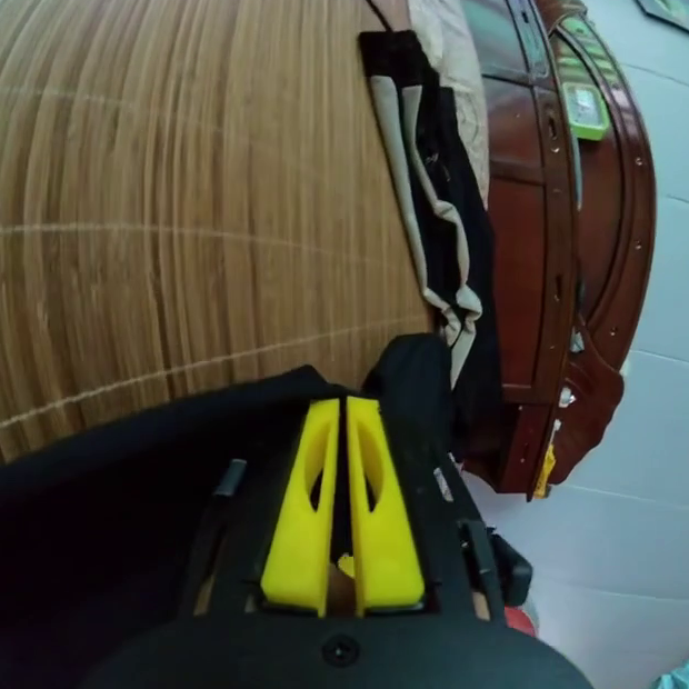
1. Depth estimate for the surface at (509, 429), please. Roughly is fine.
37 inches
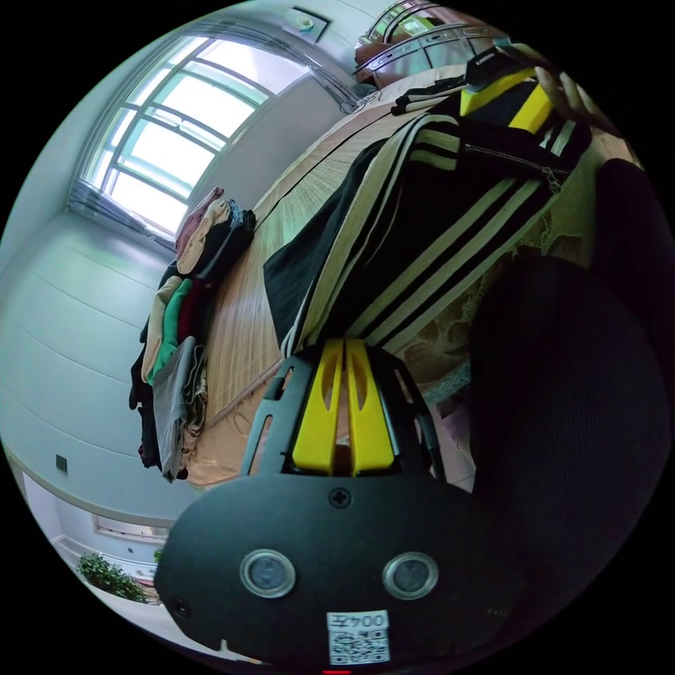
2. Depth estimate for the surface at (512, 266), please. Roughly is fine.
5 inches
